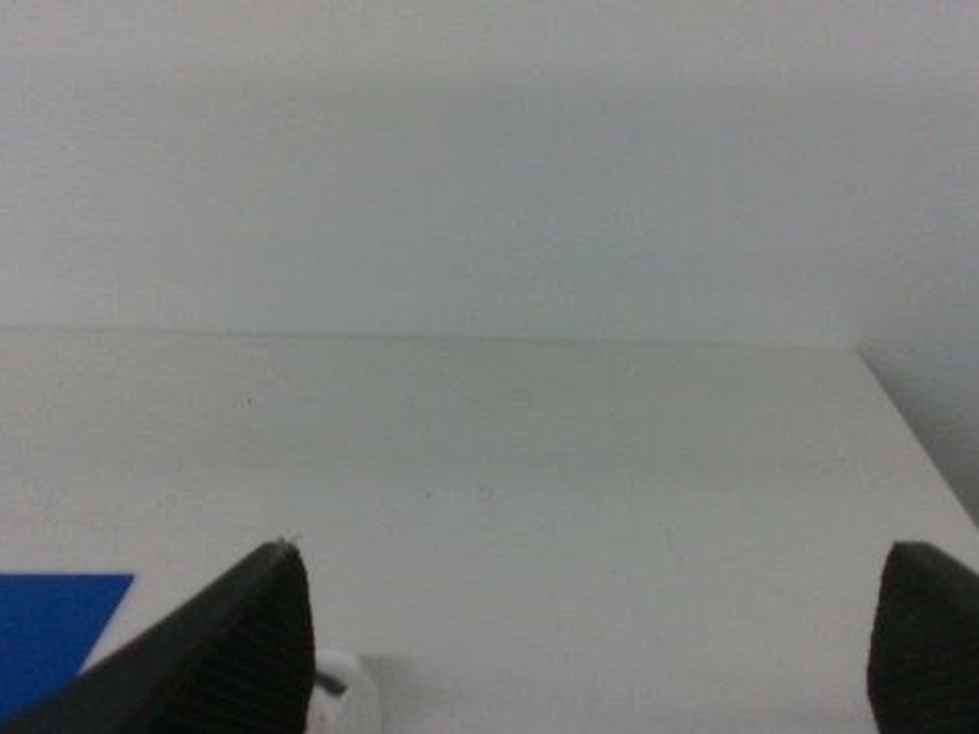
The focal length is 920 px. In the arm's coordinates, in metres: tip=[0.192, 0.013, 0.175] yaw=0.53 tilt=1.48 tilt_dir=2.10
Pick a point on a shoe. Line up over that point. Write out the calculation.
Shoe: at (345, 696)
Where the gripper would land: below the image
Error right in the image ~ -0.071 m
Error up in the image ~ 0.159 m
Image right, in the arm's axes = (cos(yaw), sin(yaw)) = (cos(0.53), sin(0.53)) = (0.863, 0.506)
Image up, in the arm's axes = (-sin(yaw), cos(yaw)) = (-0.506, 0.863)
Move = error right * image right + error up * image up = -0.071 * (0.863, 0.506) + 0.159 * (-0.506, 0.863) = (-0.142, 0.101) m
Target = tip + move = (0.192, 0.013) + (-0.142, 0.101) = (0.050, 0.114) m
Distance to move = sqrt((-0.142)**2 + 0.101**2) = 0.174 m
Lined up already (within 0.02 m)? 0.174 >= 0.02, so no
